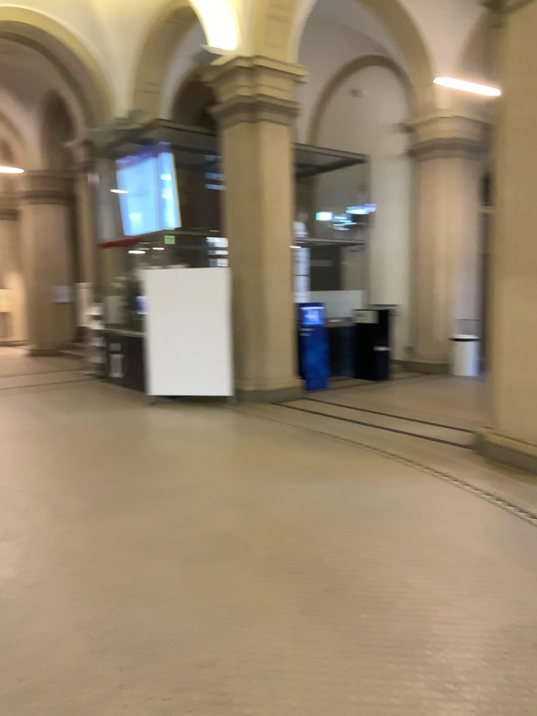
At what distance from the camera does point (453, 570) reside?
11.0ft

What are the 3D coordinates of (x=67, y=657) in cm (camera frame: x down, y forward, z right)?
(135, 262, -88)

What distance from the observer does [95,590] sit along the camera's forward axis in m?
3.21

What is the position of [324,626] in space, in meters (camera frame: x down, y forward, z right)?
(1.30, 2.82, 0.27)

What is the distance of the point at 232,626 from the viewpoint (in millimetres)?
2832

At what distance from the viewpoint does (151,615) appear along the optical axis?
2.94 m

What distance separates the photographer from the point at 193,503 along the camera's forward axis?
14.5 feet

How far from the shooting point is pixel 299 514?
4.20m

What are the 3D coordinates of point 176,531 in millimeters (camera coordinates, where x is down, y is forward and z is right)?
(1196, 3951, -601)

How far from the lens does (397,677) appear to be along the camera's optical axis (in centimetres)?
245

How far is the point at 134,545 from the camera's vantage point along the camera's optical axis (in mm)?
3758

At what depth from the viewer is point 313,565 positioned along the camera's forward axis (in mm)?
3449

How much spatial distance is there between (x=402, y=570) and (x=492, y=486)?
165cm

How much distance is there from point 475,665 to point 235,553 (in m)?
1.53
